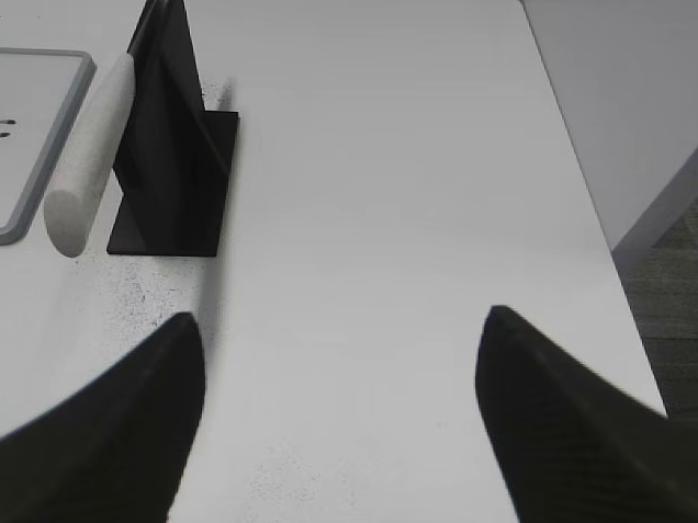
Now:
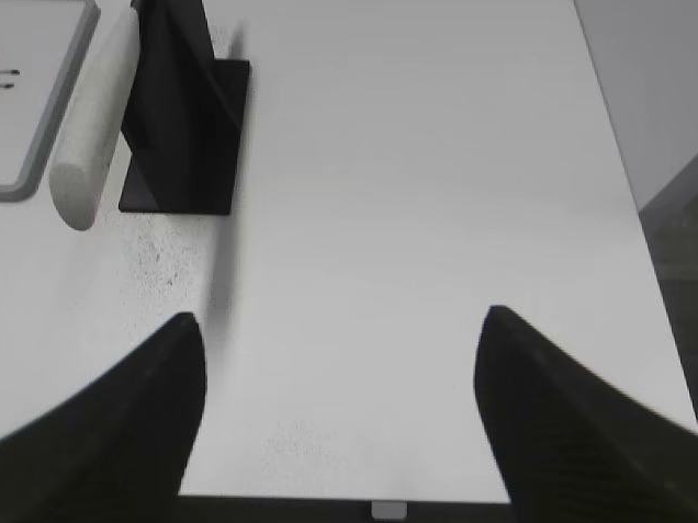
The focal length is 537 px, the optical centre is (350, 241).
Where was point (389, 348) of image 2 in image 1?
[375, 385]
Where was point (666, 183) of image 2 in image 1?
[638, 223]
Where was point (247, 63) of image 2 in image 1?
[236, 113]
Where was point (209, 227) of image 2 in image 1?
[195, 269]
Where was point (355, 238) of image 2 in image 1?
[340, 278]
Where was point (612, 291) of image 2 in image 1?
[593, 327]
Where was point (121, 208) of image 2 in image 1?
[109, 251]
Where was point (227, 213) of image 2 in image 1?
[214, 255]
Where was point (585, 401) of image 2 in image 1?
on the gripper
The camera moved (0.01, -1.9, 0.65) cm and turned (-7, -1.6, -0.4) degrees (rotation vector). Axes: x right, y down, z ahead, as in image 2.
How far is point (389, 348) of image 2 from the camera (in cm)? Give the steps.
In image 1: (375, 385)
Lens distortion: small
Corrected for the turn = (375, 385) rotated by (7, 1.6, 0.4) degrees = (389, 317)
Parallax in y = 317 - 348 = -31 px
Pixels from centre = 317 - 241 = 76 px
Depth = (focal length * move down - pixels from centre * move ahead) / parallax = (537 * (-1.9) - 76 * 0.65) / (-31) = (-1020.3 - 49.4) / (-31) = -1069.7 / (-31) = 34.5 cm
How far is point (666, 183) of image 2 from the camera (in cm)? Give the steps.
In image 1: (638, 223)
Lens distortion: small
Corrected for the turn = (638, 223) rotated by (7, 1.6, 0.4) degrees = (661, 158)
Parallax in y = 158 - 183 = -25 px
Pixels from centre = 158 - 241 = -83 px
Depth = (focal length * move down - pixels from centre * move ahead) / parallax = (537 * (-1.9) - (-83) * 0.65) / (-25) = (-1020.3 - (-53.95)) / (-25) = -966.35 / (-25) = 38.7 cm
